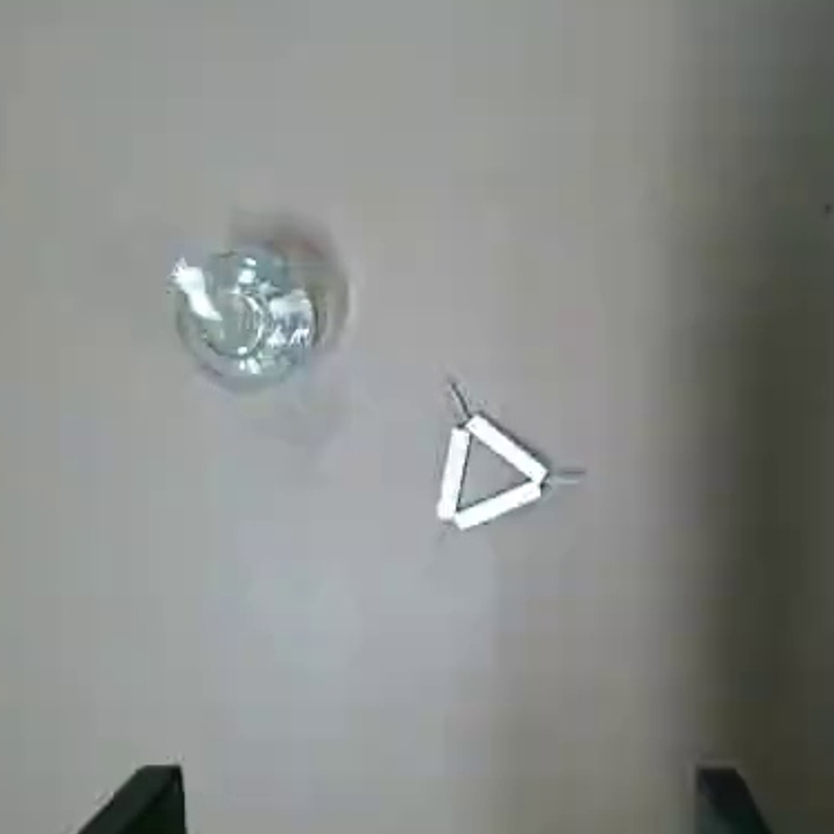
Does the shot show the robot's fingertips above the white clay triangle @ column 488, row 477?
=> no
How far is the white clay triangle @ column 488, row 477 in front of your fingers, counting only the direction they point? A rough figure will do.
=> 38 cm
